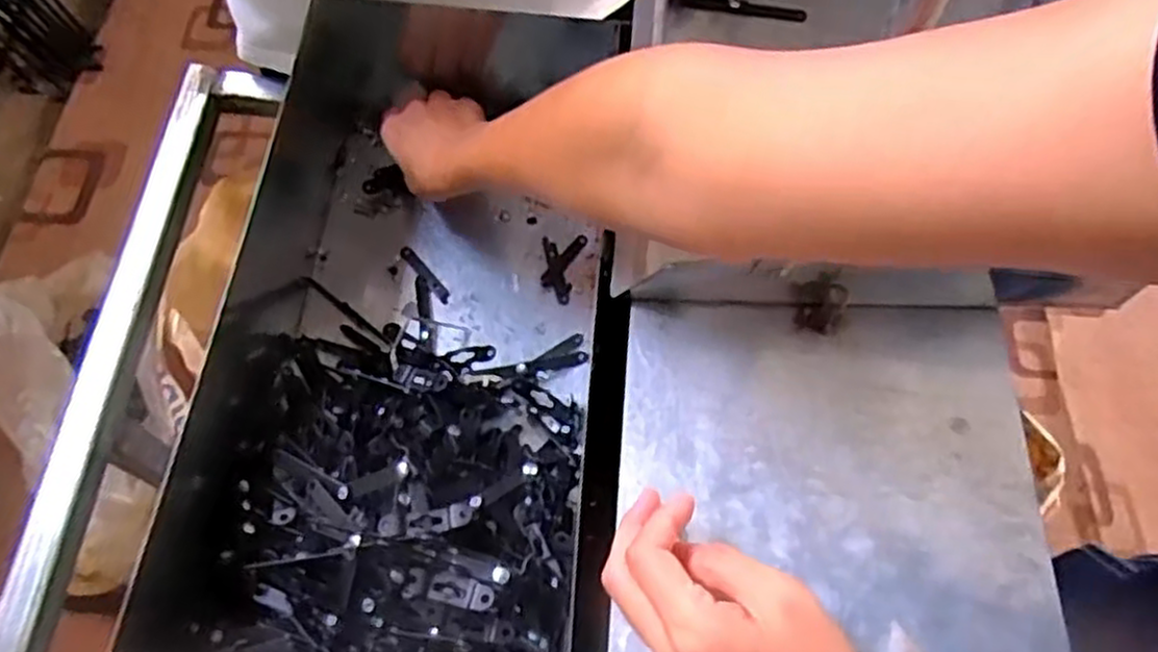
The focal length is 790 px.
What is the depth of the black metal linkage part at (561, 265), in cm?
56.5
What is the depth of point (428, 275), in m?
0.555
